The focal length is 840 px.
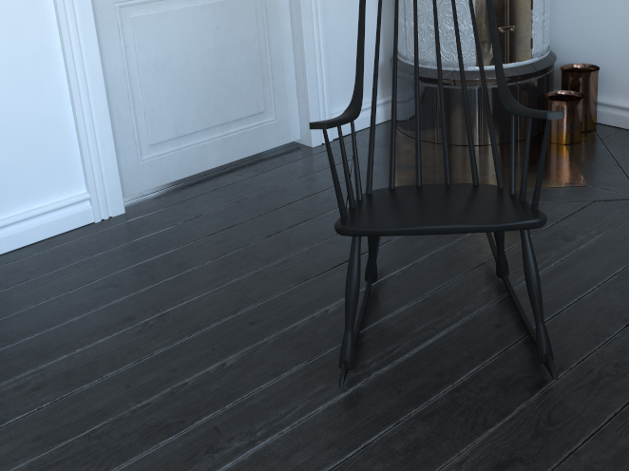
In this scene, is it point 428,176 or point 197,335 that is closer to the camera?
point 197,335

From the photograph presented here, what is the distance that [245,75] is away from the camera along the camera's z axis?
11.5ft

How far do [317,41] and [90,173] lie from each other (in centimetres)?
114

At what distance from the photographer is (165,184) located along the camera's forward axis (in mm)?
3488

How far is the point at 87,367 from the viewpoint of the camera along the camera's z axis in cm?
231

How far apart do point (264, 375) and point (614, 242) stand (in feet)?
4.09

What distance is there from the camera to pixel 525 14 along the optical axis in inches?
135

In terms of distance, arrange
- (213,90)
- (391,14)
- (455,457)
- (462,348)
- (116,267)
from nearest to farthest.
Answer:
(455,457) < (462,348) < (116,267) < (213,90) < (391,14)

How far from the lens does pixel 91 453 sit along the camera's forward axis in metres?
2.00

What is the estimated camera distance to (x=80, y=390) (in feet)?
7.29

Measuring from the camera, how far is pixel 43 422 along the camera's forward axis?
2122 millimetres

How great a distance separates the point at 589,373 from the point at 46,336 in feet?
4.88

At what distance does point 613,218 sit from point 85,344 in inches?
69.0

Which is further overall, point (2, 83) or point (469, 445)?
point (2, 83)

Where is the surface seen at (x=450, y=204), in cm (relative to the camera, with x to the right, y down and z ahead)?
(35, -8, 216)

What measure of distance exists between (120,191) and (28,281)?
55 cm

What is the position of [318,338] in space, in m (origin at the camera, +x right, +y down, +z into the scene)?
(0.01, 0.28, 2.34)

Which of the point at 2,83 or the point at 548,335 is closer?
the point at 548,335

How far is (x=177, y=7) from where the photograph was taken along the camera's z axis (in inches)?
127

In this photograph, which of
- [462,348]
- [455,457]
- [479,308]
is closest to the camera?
[455,457]

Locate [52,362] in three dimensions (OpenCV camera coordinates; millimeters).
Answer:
(-695, 332, 2356)

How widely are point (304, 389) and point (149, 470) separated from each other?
41 centimetres

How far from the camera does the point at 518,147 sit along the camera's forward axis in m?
3.55
